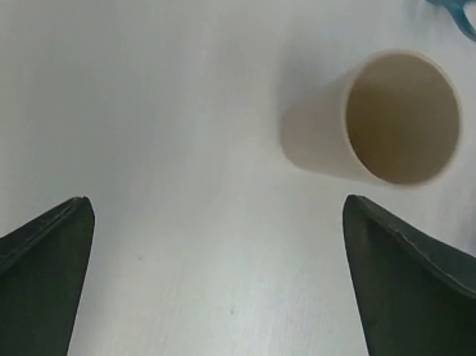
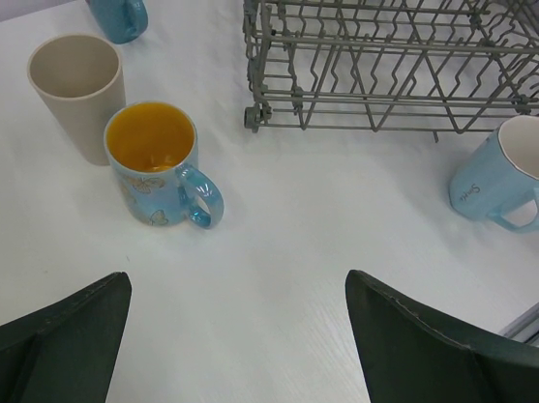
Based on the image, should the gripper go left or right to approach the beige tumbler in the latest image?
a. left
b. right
a
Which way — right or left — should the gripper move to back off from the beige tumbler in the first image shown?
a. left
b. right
a
